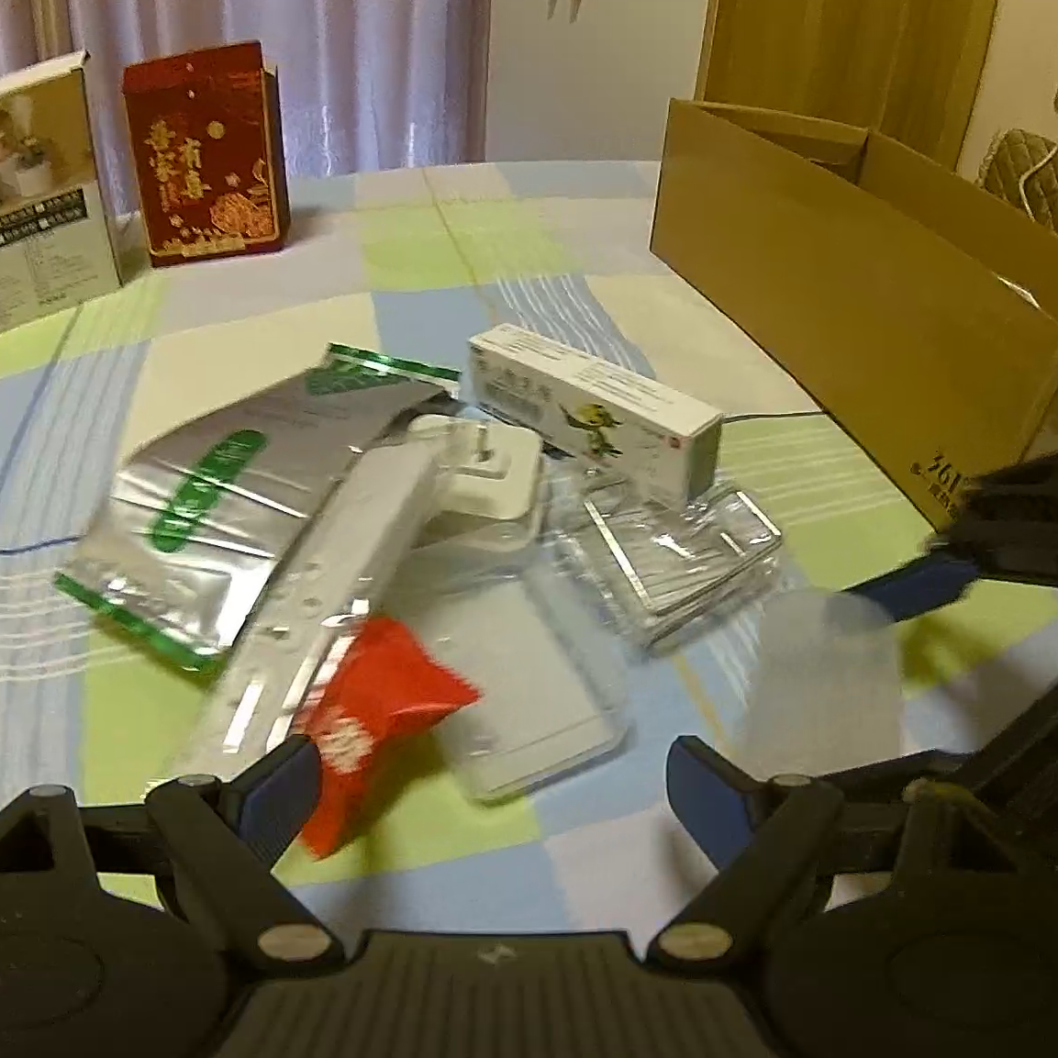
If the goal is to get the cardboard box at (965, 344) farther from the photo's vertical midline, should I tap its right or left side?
left
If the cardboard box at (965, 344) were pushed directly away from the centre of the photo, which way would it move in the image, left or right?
right
